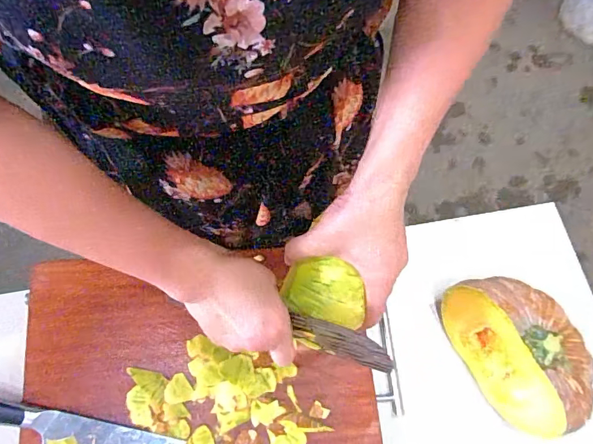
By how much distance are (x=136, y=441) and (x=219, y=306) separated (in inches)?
8.05

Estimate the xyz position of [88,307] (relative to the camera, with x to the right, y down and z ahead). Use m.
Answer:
(-0.255, 0.104, 0.492)

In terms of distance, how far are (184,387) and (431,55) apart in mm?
387

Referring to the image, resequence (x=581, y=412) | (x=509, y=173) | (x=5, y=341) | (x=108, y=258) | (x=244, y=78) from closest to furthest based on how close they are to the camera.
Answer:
1. (x=244, y=78)
2. (x=108, y=258)
3. (x=581, y=412)
4. (x=5, y=341)
5. (x=509, y=173)

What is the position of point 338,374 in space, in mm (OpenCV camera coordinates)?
(44, 174, 497)

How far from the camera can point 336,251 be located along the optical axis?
40.0 centimetres

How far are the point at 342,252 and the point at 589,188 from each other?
4.507 ft

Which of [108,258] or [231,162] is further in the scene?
[231,162]

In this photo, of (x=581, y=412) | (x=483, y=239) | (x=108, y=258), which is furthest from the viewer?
(x=483, y=239)

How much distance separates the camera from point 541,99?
1525 millimetres

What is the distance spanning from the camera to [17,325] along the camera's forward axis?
53.0cm

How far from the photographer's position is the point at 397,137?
36.7 cm

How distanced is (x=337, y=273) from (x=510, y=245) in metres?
0.327

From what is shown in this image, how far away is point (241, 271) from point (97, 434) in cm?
25.3

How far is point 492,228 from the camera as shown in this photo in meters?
0.637

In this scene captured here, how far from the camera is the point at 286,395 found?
1.558 ft

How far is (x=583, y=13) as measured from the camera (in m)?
1.512

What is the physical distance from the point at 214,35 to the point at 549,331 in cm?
42.4

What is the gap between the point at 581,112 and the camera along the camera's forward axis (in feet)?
5.123

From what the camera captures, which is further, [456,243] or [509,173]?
[509,173]

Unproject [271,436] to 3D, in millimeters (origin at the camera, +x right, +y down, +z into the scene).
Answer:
(-29, 232, 453)

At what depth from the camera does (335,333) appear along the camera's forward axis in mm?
400
